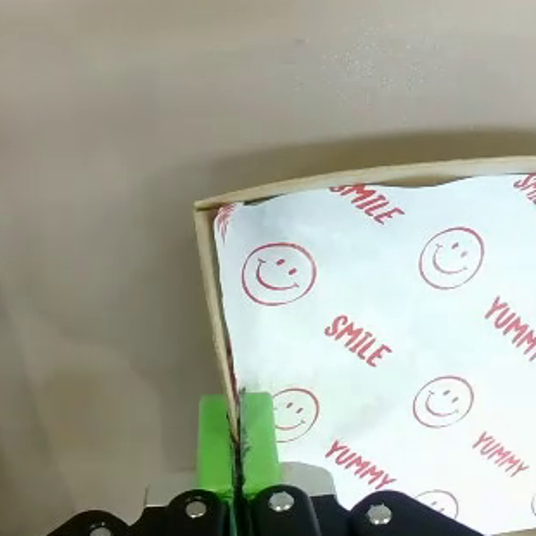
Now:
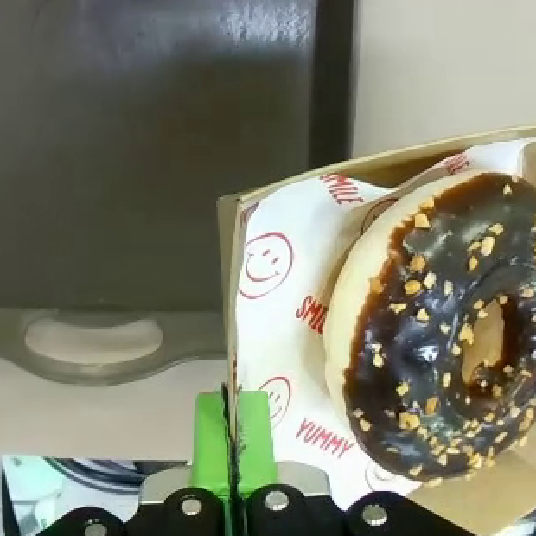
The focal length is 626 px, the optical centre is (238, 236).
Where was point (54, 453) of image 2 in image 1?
out of view
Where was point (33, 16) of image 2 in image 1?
out of view
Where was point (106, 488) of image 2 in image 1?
out of view
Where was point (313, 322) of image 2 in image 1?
moved
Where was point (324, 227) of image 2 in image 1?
moved
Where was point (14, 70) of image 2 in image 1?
out of view
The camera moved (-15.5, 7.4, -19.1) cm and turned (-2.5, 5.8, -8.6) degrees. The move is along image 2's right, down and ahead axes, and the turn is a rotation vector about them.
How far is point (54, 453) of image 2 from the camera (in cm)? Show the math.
Match in image 1: out of view, so can't triangulate
Depth ≈ 41.4 cm
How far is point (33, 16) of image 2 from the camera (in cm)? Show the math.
Match in image 1: out of view, so can't triangulate
Depth ≈ 31.1 cm
